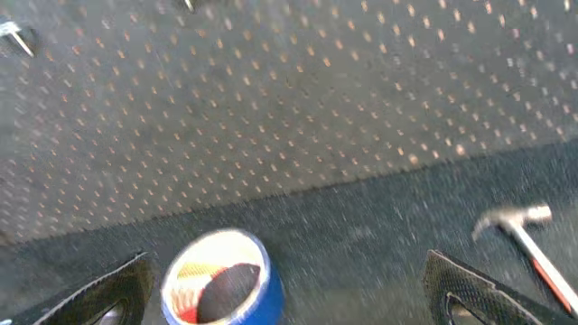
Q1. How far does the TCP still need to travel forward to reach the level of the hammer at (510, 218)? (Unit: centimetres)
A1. about 13.4 centimetres

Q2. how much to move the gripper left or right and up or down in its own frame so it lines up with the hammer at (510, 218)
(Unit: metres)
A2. right by 0.192 metres / down by 0.088 metres

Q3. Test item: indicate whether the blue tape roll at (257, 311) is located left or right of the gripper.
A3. left

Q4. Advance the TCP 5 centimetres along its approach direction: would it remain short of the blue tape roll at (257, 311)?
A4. yes

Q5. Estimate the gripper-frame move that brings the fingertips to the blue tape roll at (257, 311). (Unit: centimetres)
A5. left by 2.5 centimetres / down by 13.9 centimetres / forward by 7.7 centimetres

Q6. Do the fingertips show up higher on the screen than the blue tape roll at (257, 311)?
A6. yes

